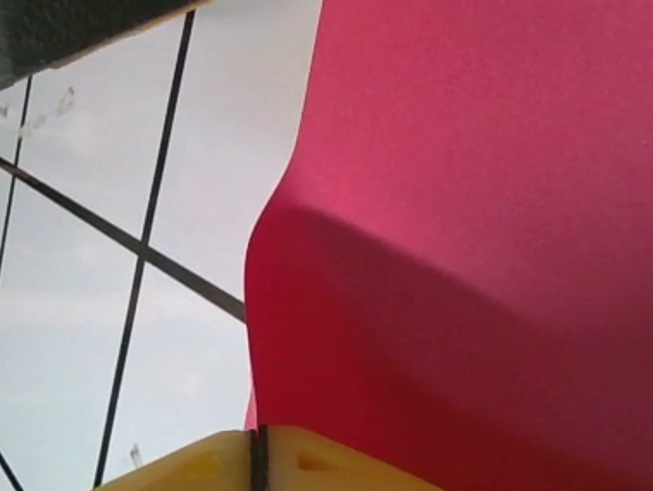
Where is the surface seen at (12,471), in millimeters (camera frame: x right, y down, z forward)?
(-109, 79, 228)

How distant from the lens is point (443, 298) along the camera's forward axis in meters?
0.109

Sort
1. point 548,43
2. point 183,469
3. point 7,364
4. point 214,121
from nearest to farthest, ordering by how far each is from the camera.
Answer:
point 183,469, point 548,43, point 214,121, point 7,364

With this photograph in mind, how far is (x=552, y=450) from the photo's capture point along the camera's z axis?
0.096 m

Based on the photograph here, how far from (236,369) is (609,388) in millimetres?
76

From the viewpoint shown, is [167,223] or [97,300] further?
[97,300]

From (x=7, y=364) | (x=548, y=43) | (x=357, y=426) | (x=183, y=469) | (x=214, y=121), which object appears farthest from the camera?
(x=7, y=364)

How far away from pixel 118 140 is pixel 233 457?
0.415 ft

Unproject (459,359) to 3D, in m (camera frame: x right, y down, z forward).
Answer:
(0.020, 0.017, 0.107)

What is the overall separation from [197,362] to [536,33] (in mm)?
99

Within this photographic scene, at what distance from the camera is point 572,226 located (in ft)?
0.312

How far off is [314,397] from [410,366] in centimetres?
2.3

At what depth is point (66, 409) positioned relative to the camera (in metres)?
0.201

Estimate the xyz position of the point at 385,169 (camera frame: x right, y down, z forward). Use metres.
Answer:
(0.010, -0.013, 0.118)

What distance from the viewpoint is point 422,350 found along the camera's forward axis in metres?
0.111

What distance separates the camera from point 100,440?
185 millimetres

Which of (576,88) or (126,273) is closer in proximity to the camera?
(576,88)

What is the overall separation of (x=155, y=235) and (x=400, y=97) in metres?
0.080

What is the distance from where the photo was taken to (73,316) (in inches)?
7.86

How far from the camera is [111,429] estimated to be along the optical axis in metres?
0.180

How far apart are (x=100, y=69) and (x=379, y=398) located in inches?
5.22

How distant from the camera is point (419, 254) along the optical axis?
112 millimetres

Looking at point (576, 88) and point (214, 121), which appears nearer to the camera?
point (576, 88)
